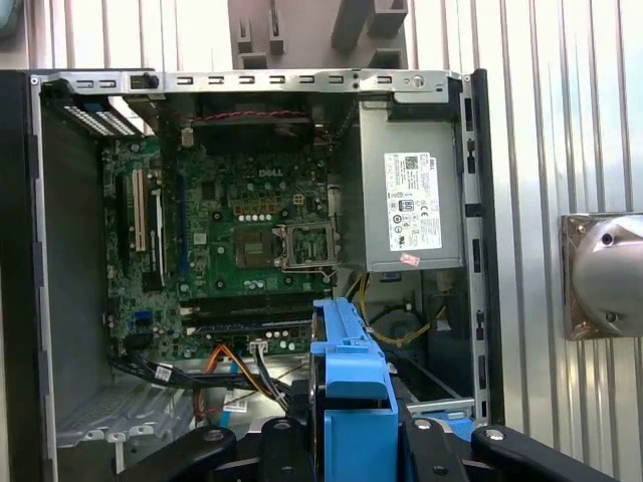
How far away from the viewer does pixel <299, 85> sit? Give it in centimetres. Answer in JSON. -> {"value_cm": 29.5}
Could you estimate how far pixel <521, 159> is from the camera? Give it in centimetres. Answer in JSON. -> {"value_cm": 49.8}
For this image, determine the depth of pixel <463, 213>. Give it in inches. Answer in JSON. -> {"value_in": 12.4}
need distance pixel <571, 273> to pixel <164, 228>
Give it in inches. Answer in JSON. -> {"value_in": 18.9}
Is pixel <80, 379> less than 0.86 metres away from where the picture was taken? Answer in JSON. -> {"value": true}
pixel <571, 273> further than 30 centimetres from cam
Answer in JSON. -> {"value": true}
